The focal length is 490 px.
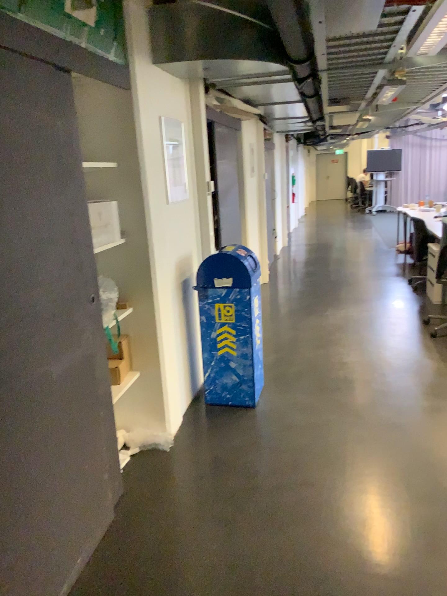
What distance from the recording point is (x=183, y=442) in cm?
300

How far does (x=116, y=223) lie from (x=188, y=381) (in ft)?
4.85

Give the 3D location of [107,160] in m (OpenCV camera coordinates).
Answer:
(-0.61, -0.69, 2.63)

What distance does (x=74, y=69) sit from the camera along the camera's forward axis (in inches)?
78.1

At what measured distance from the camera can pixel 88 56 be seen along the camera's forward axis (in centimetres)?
207

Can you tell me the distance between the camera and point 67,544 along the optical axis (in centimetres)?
197

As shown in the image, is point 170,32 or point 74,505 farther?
point 170,32

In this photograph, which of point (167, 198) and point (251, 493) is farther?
point (167, 198)

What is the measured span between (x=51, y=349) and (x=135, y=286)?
3.30ft

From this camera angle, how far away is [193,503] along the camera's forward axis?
2443 mm

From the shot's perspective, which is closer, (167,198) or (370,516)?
(370,516)

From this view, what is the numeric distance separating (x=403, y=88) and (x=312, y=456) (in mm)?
2787

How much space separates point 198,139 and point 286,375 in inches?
76.2

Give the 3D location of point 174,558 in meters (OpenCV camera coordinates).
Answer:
(-0.20, 1.13, 2.09)

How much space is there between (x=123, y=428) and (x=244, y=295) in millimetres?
1148

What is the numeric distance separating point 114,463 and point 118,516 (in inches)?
11.5

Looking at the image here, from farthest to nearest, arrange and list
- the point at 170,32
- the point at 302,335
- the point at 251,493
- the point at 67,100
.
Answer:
the point at 302,335, the point at 170,32, the point at 251,493, the point at 67,100

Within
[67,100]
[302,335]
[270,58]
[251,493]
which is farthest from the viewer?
[302,335]

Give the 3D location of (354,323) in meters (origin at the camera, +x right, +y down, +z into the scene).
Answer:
(1.31, 0.32, 4.95)

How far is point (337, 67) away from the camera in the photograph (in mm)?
2814

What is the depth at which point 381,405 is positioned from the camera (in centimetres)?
332

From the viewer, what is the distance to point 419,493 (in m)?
2.40

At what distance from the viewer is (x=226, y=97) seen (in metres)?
4.57
